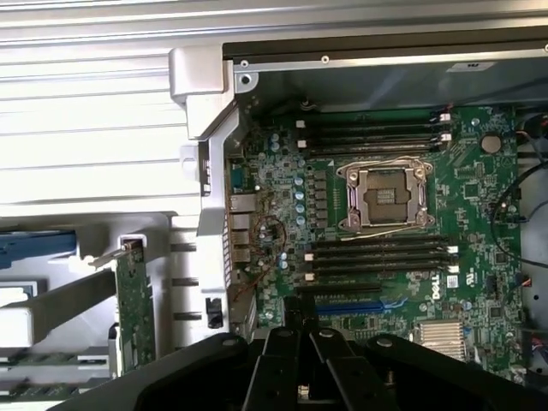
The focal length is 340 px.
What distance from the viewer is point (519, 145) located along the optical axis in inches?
13.77

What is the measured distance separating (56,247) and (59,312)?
6.6 centimetres

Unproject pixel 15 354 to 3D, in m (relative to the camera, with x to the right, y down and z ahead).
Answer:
(-0.283, 0.160, 0.367)

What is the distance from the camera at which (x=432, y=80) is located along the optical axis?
10.65 inches

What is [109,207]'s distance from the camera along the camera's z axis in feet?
1.251

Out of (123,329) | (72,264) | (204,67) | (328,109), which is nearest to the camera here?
(204,67)

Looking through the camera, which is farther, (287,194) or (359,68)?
(287,194)

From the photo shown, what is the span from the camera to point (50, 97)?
0.382m

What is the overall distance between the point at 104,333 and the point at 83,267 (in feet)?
0.523

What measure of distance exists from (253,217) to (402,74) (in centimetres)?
19.5

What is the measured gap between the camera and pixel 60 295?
11.12 inches

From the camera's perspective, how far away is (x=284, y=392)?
7.4 cm

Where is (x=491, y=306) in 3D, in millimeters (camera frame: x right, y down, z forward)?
(233, 104, 356)

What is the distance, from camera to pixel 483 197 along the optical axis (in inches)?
13.90

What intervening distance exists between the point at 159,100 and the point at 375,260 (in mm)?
295

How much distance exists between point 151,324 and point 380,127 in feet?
1.054

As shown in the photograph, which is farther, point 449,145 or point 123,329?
point 449,145

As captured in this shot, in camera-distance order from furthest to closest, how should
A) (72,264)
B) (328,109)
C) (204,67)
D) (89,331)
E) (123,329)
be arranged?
(89,331), (328,109), (123,329), (72,264), (204,67)

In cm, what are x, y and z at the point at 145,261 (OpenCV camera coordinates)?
(-12.9, 5.3, 33.9)

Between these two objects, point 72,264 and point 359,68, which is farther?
point 72,264

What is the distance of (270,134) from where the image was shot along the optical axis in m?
0.357

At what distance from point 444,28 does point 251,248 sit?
31.2 centimetres

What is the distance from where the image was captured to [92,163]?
0.382 meters
